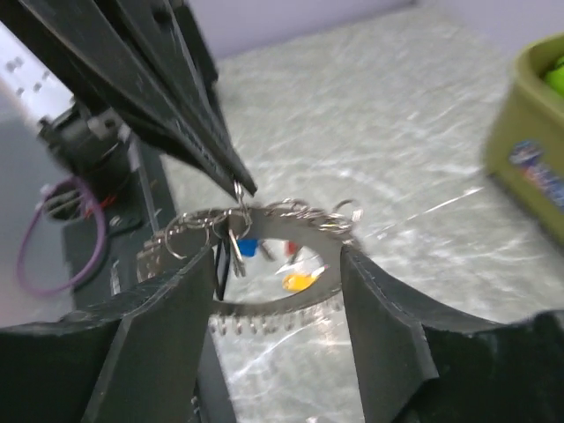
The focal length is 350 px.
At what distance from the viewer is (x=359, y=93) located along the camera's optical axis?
0.654m

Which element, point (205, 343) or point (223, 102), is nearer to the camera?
point (205, 343)

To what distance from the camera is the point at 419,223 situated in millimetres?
490

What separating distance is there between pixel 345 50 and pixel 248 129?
30.0 cm

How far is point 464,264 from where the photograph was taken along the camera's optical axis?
0.452m

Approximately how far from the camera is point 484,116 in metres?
0.604

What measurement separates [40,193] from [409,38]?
2.538 ft

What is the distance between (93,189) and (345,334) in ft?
1.354

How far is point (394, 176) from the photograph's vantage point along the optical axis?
0.538 metres

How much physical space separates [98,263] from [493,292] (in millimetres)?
520

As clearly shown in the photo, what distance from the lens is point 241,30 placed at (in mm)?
746

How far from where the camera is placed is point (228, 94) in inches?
26.49

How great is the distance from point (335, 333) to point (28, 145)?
2.035 feet

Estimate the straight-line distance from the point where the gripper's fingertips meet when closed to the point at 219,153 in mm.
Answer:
51

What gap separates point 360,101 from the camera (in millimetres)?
641

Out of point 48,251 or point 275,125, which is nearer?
point 48,251

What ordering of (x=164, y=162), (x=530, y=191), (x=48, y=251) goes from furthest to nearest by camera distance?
(x=164, y=162)
(x=48, y=251)
(x=530, y=191)

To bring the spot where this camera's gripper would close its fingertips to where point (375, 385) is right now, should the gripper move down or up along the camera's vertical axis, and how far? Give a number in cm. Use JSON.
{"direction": "down", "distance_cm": 2.4}

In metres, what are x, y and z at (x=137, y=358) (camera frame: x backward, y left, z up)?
(-0.072, 0.032, -0.031)

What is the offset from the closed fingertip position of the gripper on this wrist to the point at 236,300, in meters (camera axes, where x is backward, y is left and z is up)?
(-0.291, 0.061, -0.096)

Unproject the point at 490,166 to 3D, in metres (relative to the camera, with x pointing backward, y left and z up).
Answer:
(-0.510, -0.300, 0.065)

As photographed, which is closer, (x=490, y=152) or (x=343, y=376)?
(x=343, y=376)

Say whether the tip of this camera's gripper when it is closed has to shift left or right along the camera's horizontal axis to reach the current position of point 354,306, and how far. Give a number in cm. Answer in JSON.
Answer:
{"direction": "right", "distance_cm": 2.6}

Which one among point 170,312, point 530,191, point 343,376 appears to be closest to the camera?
point 170,312

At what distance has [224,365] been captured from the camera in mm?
397

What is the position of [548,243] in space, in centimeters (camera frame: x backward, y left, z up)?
(-46.2, -35.0, -4.5)

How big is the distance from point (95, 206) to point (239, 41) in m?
0.479
